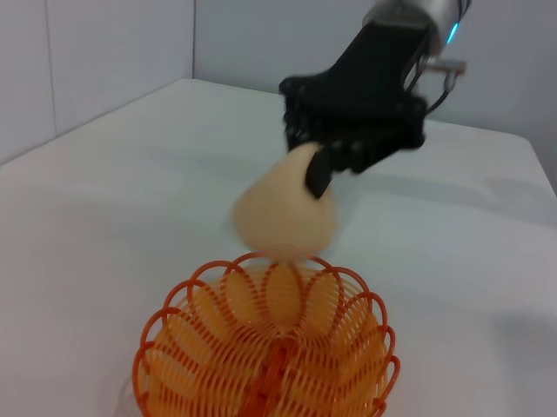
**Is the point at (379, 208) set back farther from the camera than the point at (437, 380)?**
Yep

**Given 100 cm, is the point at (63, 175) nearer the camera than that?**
Yep

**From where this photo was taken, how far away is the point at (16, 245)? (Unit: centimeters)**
~43.0 cm

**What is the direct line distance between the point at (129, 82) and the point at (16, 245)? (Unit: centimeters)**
~38.0 cm

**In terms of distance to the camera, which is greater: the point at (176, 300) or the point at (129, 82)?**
The point at (129, 82)

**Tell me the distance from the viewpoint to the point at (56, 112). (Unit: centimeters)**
~61.4 cm

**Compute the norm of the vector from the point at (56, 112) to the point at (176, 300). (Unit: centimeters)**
~33.9 cm

